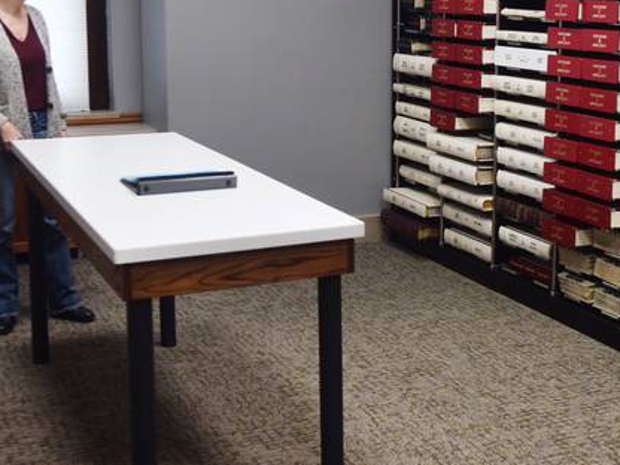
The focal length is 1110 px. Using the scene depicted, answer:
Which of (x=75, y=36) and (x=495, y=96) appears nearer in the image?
(x=495, y=96)

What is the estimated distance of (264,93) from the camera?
5039mm

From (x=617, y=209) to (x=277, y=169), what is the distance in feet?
6.05

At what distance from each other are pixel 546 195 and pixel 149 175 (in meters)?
1.68

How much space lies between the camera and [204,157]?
3.28 meters

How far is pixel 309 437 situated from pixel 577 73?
160 centimetres

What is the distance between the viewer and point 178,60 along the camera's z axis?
486 centimetres

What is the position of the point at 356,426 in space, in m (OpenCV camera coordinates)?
(0.13, 0.55, 3.18)

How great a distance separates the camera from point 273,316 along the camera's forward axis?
4.22m

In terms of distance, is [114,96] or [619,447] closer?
[619,447]

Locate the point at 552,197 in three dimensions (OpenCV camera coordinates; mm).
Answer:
(873, -126, 3973)

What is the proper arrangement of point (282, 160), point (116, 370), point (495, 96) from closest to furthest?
point (116, 370) → point (495, 96) → point (282, 160)

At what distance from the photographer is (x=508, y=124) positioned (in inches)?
168

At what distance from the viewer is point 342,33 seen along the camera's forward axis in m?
5.13

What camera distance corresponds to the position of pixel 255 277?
7.73 ft

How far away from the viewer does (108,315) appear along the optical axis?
4.27 metres

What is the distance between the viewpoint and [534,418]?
126 inches

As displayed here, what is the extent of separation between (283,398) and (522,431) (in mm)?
731

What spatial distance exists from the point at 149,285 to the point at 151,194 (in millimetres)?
514

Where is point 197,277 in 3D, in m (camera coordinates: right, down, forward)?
(-0.23, 0.09, 2.30)

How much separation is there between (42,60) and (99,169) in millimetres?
1095

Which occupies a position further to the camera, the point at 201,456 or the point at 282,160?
the point at 282,160

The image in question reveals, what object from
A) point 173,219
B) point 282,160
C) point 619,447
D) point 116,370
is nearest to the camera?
point 173,219
